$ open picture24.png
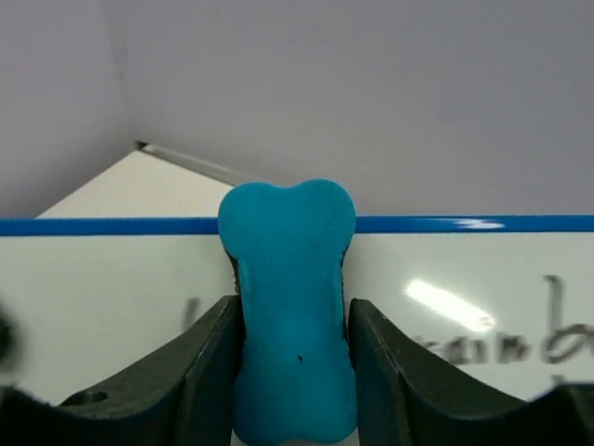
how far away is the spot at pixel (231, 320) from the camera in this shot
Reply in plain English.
It's about 125 millimetres away.
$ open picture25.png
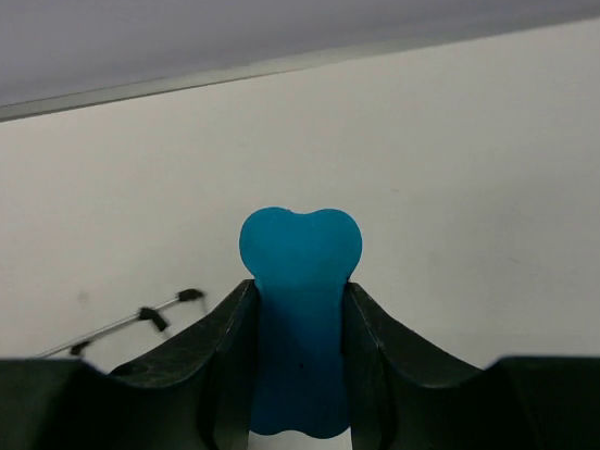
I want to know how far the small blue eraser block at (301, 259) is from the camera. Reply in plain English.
Roughly 130 millimetres.
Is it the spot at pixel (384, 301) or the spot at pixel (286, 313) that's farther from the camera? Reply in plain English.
The spot at pixel (384, 301) is deeper.
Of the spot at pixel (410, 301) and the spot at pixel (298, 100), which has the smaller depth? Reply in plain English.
It's the spot at pixel (410, 301).
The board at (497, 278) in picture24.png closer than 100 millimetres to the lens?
No.
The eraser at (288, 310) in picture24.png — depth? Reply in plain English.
It's about 127 millimetres away.
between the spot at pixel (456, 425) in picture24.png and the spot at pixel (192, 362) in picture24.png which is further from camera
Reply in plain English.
The spot at pixel (192, 362) in picture24.png is further.
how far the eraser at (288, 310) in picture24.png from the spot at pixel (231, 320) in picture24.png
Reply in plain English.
My estimate is 15 millimetres.
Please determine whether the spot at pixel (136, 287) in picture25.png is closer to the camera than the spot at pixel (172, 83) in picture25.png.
Yes.
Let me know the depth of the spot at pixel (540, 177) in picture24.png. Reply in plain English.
I'd say 549 millimetres.
